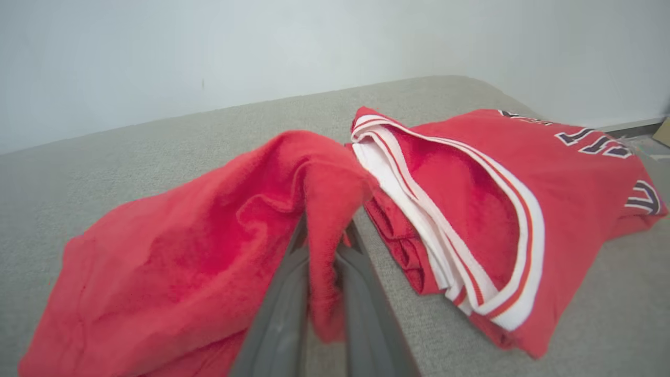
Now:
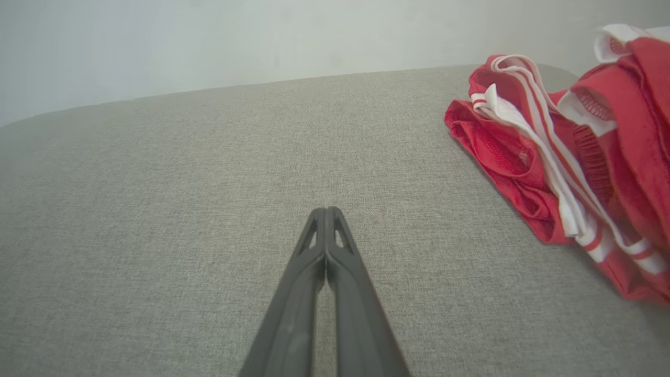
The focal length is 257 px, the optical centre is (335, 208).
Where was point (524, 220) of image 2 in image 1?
[402, 270]
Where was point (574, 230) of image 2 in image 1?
[445, 284]
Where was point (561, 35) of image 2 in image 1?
[479, 42]
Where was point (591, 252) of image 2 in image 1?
[460, 306]
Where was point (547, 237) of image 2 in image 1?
[420, 288]
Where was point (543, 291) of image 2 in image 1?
[413, 351]
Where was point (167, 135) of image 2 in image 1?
[61, 197]
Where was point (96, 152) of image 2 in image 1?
out of view
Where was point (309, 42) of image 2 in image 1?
[232, 66]
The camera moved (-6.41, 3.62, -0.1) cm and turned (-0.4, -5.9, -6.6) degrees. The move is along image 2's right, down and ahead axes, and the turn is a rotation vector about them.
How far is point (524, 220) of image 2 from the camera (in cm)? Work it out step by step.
Same point in image 1: (402, 270)
Lens distortion: small
Without the rotation = (402, 270) rotated by (0.4, 5.9, 6.6) degrees = (423, 279)
Disparity in x = 423 − 524 = -101 px
Pixels from centre = 423 − 335 = 88 px
Depth = (focal length × move right − pixels from centre × move ahead) ÷ disparity = (257 × (-6.41) − 88 × (-0.1)) ÷ (-101) = (-1647.37 − (-8.8)) ÷ (-101) = -1638.57 ÷ (-101) = 16.2 cm
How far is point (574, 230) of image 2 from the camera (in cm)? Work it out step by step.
Same point in image 1: (445, 284)
Lens distortion: too large to triangulate
Depth by eye ≈ 13.9 cm
